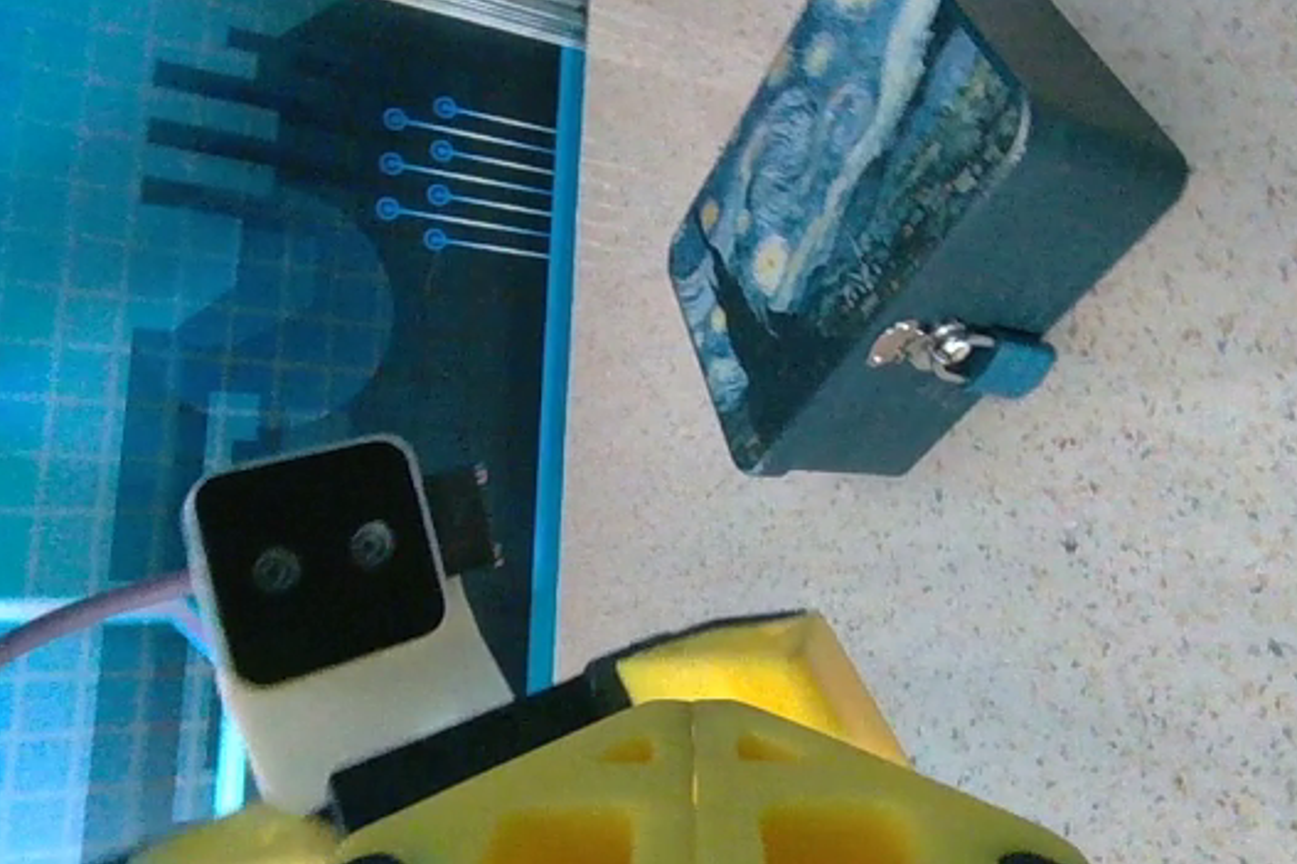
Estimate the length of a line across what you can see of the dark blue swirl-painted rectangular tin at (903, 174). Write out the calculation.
Real size: about 18.5 cm
Edge pixels: (704, 376), (1061, 16)
Size in the image = sqrt((1061 - 704)^2 + (376 - 16)^2) = 507 px
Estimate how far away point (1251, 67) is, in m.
0.283
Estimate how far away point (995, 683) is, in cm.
34.7
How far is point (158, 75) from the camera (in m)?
0.689
